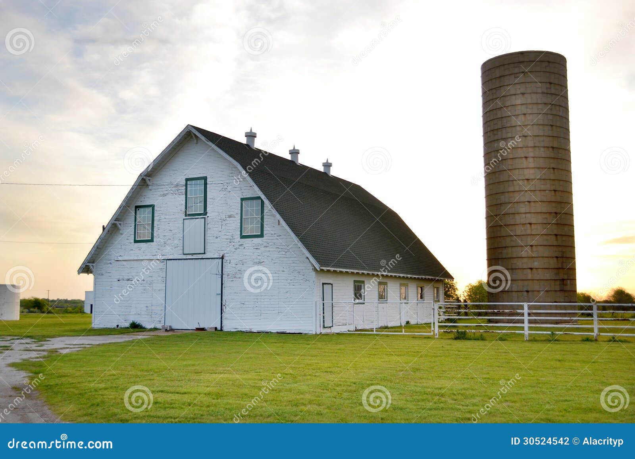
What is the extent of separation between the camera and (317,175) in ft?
104

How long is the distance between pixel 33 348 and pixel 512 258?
18.8 meters

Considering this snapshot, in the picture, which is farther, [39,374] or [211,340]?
[211,340]

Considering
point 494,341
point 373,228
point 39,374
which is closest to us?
point 39,374

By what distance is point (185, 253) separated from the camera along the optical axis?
24.3 meters

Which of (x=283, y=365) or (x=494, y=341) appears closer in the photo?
(x=283, y=365)

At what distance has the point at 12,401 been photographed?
29.9 ft

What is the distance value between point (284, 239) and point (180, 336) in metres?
5.24

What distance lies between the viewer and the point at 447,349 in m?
16.1

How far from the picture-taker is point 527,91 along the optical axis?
25578 millimetres

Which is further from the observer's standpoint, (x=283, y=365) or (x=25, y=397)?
(x=283, y=365)

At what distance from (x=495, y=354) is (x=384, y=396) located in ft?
22.6

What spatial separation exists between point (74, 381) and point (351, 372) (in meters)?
5.17

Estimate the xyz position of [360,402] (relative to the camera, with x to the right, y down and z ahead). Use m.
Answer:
(0.63, 2.54, 8.52)

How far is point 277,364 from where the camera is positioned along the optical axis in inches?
504

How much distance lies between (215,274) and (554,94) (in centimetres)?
1678

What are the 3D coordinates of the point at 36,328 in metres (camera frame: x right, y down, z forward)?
(-12.76, 4.48, 26.33)

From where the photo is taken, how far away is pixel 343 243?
82.9ft

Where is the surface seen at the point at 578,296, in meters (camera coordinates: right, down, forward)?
(13.97, 3.61, 31.02)

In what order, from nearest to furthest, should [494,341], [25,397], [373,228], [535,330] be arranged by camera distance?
[25,397], [494,341], [535,330], [373,228]

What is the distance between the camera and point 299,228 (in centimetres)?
2238

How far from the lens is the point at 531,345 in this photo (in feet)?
56.9
